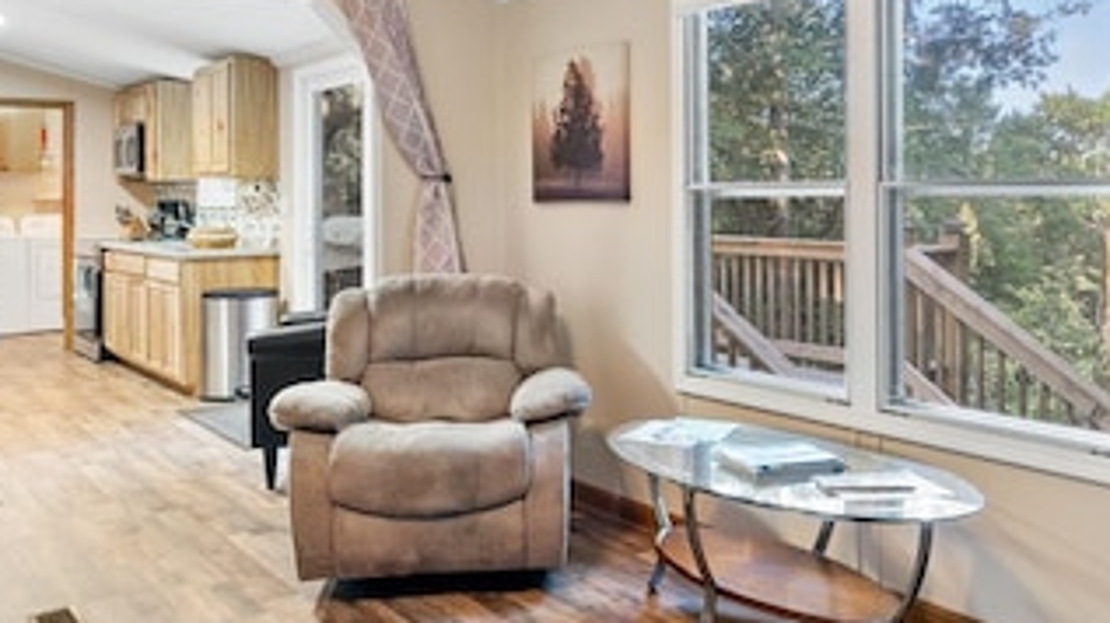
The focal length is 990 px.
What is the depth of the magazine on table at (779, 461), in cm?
301.2
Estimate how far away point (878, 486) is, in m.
2.77
